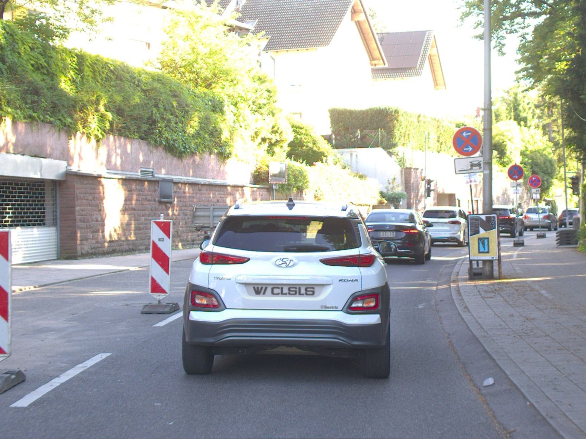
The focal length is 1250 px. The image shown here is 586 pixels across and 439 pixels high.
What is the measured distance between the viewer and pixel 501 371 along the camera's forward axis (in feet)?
37.8

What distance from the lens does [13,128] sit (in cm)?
2988

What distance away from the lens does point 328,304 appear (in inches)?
399

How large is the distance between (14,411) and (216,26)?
44198 mm

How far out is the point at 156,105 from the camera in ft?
135

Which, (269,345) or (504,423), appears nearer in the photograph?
(504,423)

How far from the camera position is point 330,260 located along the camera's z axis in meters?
10.2

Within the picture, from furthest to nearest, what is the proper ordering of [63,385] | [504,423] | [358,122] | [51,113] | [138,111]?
[358,122], [138,111], [51,113], [63,385], [504,423]

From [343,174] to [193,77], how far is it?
15.2m

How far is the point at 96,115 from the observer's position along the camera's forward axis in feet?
118

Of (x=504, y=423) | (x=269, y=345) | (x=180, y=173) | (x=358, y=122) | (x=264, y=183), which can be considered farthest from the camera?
(x=358, y=122)

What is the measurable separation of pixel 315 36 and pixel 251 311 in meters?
70.8

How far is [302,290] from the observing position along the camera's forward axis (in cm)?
1008

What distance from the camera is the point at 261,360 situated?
10.6 m

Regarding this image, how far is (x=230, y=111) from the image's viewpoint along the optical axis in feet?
167

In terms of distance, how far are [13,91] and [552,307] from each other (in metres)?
16.4

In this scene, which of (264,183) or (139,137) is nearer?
(139,137)

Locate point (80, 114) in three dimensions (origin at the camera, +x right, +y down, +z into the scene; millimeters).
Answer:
(-5885, -2895, 34893)

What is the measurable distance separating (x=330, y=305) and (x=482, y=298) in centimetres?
1031

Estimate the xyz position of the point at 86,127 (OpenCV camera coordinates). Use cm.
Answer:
(-576, -257, 3508)

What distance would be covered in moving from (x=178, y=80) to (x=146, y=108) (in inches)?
187

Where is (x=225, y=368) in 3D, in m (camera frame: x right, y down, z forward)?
(-0.57, 1.25, 10.63)

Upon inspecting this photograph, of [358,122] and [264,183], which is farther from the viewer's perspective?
[358,122]
